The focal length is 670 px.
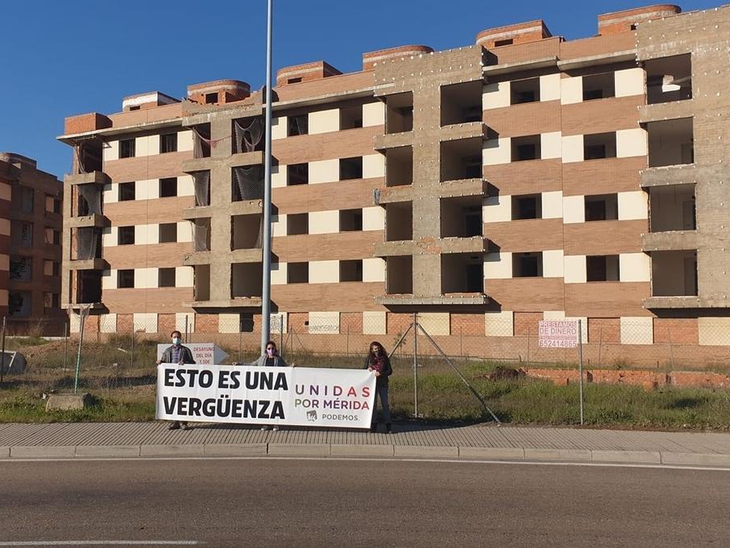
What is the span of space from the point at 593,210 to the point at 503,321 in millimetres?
7668

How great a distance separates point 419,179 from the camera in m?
36.9

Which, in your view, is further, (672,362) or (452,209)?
(452,209)

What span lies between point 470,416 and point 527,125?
1004 inches

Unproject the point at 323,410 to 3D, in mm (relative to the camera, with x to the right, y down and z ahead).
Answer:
(-750, 2433, 11992)

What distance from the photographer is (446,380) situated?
18.7 meters

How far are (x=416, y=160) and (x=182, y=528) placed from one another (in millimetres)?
32340

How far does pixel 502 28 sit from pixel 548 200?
472 inches

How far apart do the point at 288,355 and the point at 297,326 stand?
798 centimetres

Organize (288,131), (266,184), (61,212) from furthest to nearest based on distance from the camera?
(61,212) → (288,131) → (266,184)

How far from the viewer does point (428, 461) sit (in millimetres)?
10063

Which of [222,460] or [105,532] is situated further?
[222,460]

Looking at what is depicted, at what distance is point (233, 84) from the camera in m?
46.0

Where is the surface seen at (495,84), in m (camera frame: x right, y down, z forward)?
(6.99, -10.18, 36.61)

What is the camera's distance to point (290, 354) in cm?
3274

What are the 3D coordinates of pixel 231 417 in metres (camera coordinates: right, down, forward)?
(-2.44, 2.62, 12.15)

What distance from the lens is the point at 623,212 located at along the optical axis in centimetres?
3364

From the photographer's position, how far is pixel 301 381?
12077 mm

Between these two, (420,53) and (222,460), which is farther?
(420,53)

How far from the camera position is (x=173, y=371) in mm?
12423

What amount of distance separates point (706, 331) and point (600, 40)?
15.0 metres

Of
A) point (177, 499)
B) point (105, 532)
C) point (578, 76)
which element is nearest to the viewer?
point (105, 532)

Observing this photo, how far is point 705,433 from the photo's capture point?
12204 millimetres
